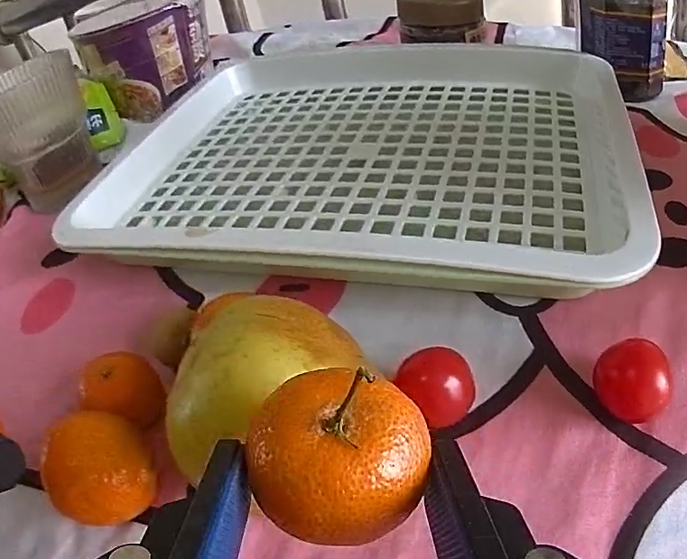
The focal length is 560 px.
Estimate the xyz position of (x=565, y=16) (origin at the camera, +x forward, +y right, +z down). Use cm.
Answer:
(54.2, 25.0, -29.9)

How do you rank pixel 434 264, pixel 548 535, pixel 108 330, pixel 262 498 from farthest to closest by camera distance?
pixel 108 330 → pixel 434 264 → pixel 548 535 → pixel 262 498

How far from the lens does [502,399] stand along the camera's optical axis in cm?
20.2

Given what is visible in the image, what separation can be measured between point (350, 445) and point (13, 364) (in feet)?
0.803

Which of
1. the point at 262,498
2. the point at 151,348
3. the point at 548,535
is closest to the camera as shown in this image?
the point at 262,498

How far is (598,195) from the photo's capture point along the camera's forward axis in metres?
0.262

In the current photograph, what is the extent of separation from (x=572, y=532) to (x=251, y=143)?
0.309 m

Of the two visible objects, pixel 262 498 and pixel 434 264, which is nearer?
pixel 262 498

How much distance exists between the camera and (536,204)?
269 millimetres

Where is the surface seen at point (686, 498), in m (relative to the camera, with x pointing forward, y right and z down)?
(0.154, 0.119, 0.073)

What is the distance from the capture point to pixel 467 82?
1.276ft

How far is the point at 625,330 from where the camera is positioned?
214 millimetres

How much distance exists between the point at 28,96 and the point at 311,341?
11.66 inches

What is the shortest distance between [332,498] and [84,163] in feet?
1.205

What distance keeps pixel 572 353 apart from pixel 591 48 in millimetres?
263

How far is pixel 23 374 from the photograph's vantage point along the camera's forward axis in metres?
0.255

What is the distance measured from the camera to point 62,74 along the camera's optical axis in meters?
0.335

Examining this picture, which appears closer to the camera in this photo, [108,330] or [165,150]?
[108,330]

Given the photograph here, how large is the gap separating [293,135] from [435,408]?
0.238 meters

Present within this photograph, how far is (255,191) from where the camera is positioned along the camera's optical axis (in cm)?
32.1

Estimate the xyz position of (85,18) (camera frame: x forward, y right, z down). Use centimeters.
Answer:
(49.6, -27.0, -28.0)

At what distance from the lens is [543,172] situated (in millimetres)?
290

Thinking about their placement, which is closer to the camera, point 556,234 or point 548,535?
point 548,535
